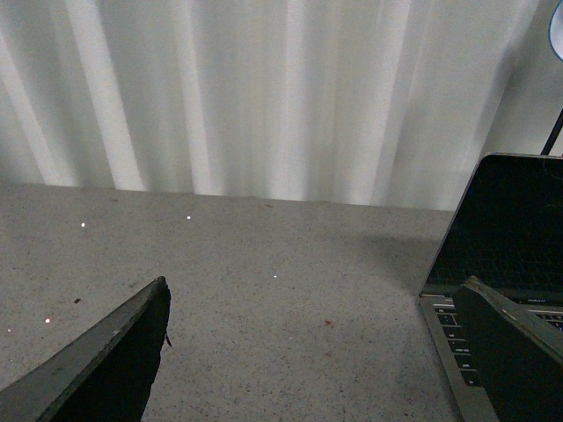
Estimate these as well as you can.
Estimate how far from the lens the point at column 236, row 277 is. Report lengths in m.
0.469 metres

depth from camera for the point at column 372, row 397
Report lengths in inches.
13.2 inches

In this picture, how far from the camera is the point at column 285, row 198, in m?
0.650 metres

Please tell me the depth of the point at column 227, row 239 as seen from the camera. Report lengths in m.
0.543 metres

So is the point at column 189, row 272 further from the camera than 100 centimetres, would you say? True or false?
False

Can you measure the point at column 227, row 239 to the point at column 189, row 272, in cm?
8.9 centimetres

